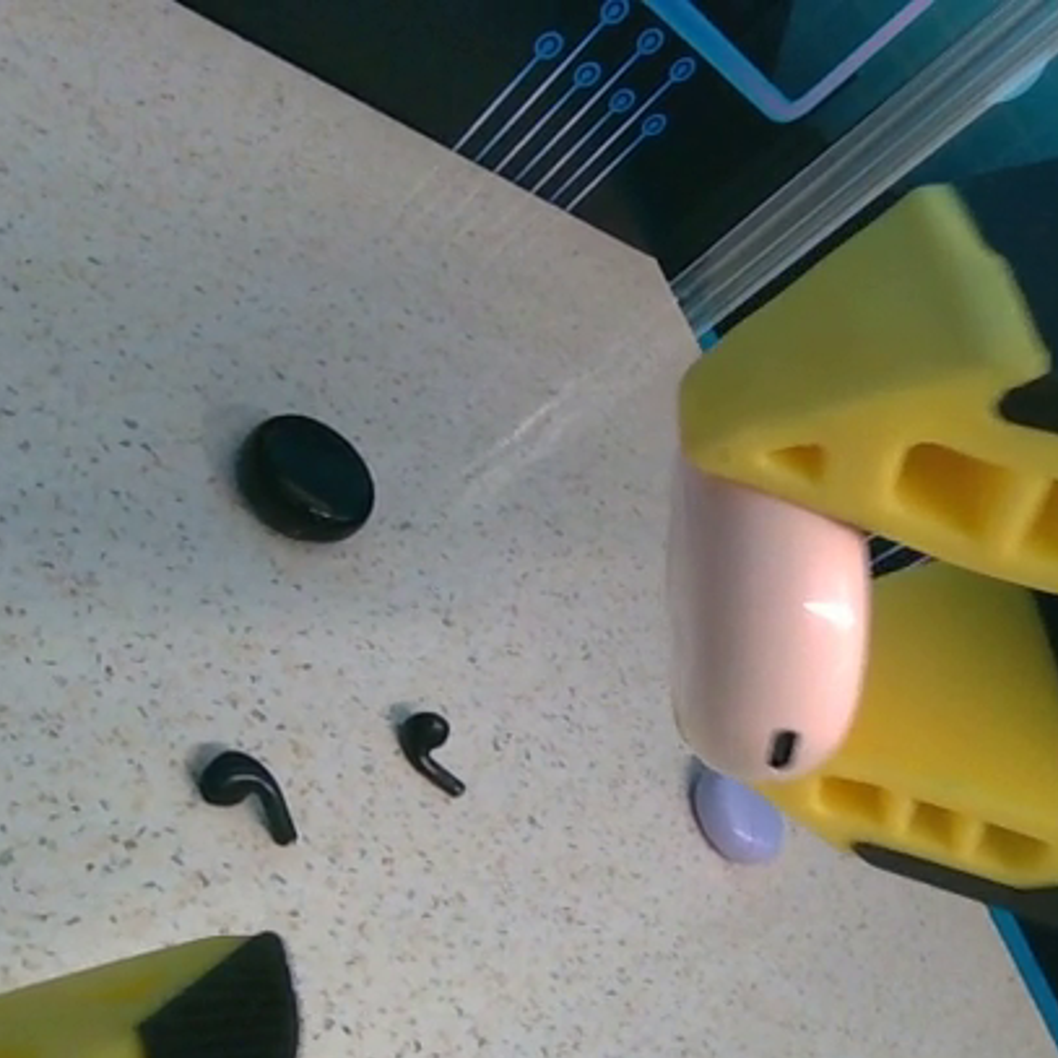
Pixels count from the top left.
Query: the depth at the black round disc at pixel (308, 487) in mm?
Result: Maybe 347 mm.
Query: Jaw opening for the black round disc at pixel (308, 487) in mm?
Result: My estimate is 46 mm.
